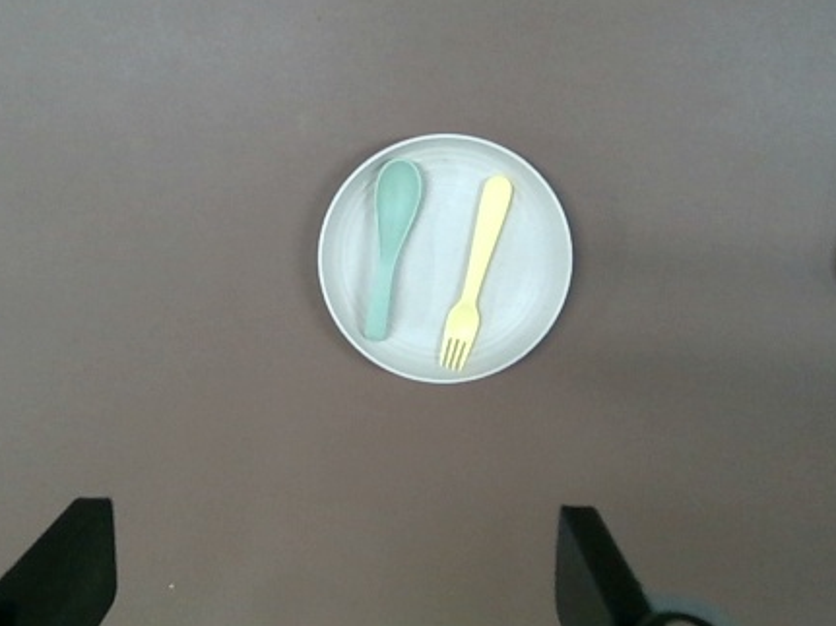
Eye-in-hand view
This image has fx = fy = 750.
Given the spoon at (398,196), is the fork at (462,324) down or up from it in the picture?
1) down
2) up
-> 1
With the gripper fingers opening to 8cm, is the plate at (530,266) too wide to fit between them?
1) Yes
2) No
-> 1
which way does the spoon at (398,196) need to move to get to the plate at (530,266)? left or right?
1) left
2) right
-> 2
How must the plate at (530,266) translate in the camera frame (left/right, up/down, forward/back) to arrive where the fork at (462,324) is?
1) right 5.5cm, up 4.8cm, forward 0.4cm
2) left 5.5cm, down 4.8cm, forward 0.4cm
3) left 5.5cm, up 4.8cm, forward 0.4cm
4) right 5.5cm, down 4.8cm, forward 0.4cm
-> 2
